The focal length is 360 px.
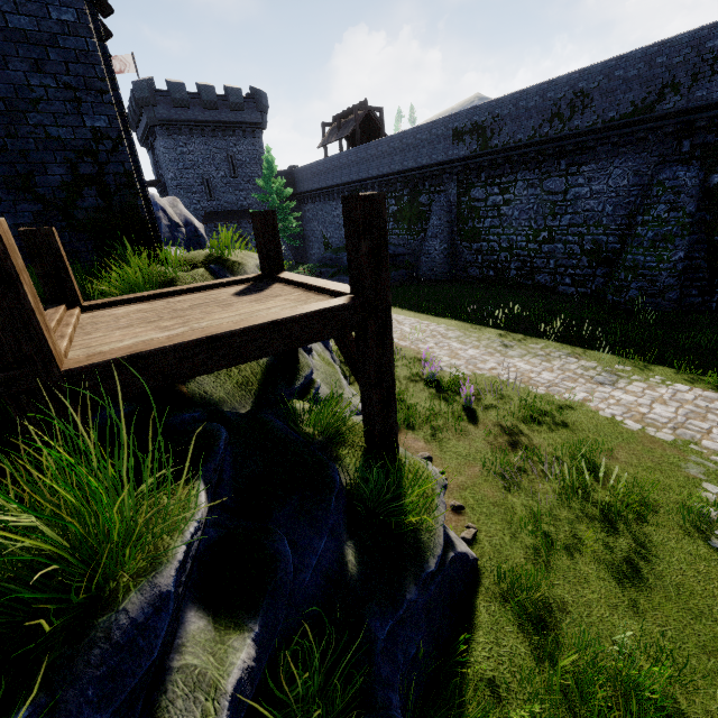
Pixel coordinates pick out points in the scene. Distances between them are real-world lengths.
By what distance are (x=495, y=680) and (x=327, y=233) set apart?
1600 inches

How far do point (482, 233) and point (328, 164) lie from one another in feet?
64.2

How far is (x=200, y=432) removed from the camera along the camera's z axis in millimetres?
3076

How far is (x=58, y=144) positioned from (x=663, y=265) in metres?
20.0

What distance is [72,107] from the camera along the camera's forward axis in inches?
245

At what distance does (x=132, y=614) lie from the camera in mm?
1766

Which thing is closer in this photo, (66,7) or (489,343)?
(66,7)

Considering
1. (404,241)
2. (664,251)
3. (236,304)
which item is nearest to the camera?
(236,304)

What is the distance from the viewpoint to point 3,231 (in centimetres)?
229

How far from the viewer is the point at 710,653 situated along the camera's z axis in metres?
4.00

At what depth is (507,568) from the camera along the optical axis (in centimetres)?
512

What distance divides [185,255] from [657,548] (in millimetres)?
9726

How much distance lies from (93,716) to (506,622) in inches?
177

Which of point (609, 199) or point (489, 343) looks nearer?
point (489, 343)

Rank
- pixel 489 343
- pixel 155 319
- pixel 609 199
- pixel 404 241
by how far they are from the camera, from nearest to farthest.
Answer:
pixel 155 319
pixel 489 343
pixel 609 199
pixel 404 241

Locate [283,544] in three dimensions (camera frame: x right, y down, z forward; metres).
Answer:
(-0.59, 1.45, 2.80)

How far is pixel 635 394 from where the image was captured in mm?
9180

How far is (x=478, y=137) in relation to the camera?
2142cm

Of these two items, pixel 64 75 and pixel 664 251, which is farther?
pixel 664 251

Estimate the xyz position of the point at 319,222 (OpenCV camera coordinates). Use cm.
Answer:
(-454, -1556, 4097)

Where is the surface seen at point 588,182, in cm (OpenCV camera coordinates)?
(1137, -876, 1780)

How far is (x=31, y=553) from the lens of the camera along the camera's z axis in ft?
5.96

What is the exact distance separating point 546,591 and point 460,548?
1228mm
